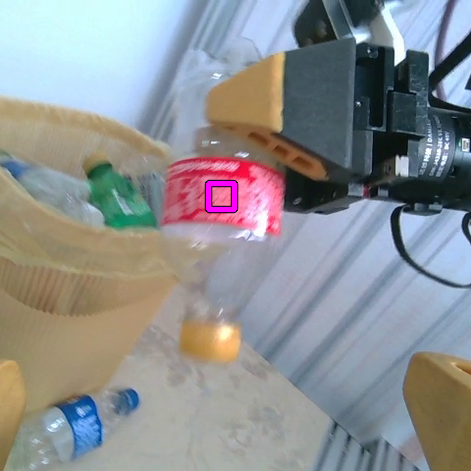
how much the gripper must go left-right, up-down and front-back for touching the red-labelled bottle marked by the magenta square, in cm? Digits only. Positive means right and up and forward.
0.5, 1.0, 9.5
